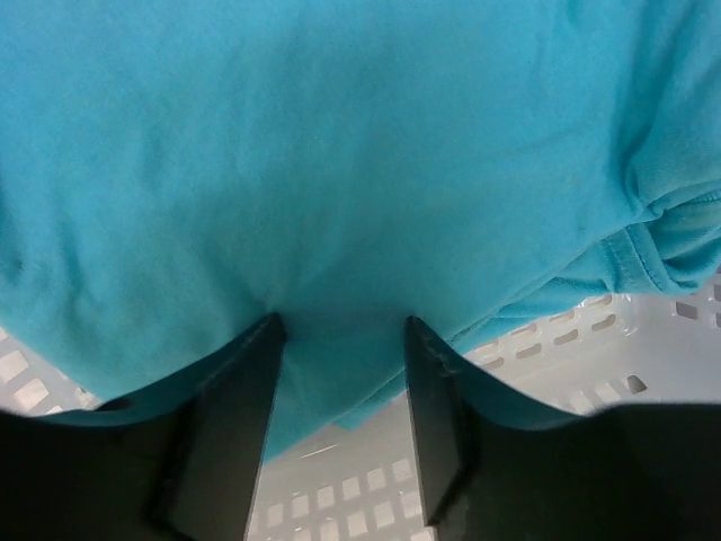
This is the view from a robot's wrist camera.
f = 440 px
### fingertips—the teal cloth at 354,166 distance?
It's 5.4 cm.

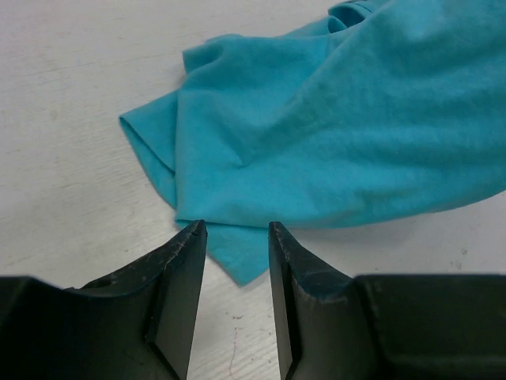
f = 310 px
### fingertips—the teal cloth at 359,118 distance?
It's 11.0 cm.

